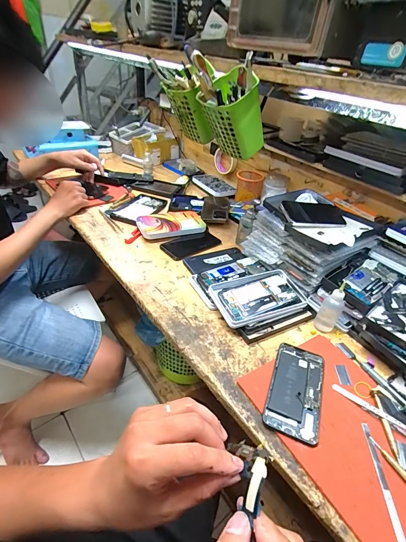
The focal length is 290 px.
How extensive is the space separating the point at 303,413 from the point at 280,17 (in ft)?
2.075

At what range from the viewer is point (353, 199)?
73.6 centimetres

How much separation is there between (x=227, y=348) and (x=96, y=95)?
1.757 meters

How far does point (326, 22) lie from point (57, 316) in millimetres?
808

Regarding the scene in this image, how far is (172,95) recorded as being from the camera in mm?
561

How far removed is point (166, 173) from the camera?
3.667 feet

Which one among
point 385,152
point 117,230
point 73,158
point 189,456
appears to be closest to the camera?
point 189,456

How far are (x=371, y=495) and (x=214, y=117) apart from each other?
0.581 metres

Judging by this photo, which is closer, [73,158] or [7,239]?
[7,239]

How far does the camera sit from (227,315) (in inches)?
20.81

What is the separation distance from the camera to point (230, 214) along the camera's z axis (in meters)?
0.879

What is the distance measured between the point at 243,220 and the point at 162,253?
8.68 inches

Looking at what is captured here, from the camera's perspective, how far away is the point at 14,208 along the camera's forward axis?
1.853m

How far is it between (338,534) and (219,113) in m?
0.587

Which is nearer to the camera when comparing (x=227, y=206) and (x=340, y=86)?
(x=340, y=86)

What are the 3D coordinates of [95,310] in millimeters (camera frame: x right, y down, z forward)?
(-340, 125, 927)

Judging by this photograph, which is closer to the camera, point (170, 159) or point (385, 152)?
point (385, 152)

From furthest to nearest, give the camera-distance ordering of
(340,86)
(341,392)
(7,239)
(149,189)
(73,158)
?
(149,189) > (73,158) > (7,239) > (341,392) > (340,86)

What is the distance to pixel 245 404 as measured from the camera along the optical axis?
0.428 metres

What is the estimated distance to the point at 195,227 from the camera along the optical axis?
78.2 cm

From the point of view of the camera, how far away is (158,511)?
24.0cm

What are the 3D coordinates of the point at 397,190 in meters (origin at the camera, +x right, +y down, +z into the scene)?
(0.403, -0.167, 0.607)

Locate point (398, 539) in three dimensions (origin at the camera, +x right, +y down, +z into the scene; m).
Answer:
(0.212, 0.291, 0.317)
